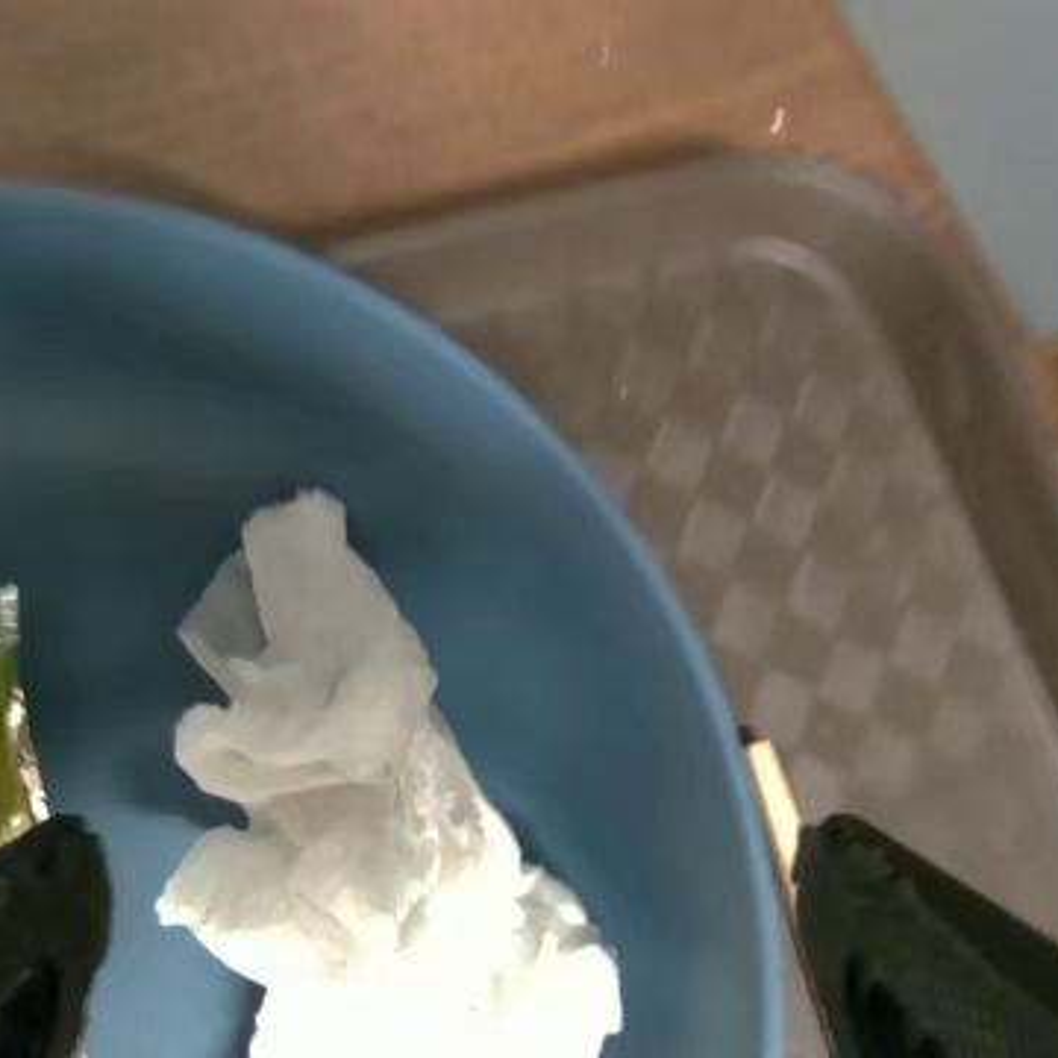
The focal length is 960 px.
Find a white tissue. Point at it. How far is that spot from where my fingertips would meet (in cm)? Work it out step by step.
Where the fingertips would meet: pixel (438, 869), depth ≈ 9.5 cm
White tissue: pixel (418, 950), depth ≈ 13.4 cm
Ahead = object depth - fingertip depth = 13.4 - 9.5 = 3.9 cm
Right of the fingertips ≈ -0.3 cm
Down from the fingertips ≈ 2.6 cm
Total distance = √(ahead² + right² + down²) = √(3.9² + (-0.3)² + 2.6²) = 4.7 cm
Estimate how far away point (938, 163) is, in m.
0.213
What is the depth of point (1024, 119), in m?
0.195
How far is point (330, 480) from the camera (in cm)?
15.4
